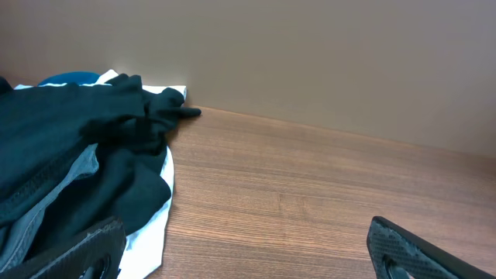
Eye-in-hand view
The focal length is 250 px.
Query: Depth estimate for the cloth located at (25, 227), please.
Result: approx. 20.9 cm
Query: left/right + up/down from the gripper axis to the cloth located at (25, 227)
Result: left by 18.7 cm; down by 8.6 cm
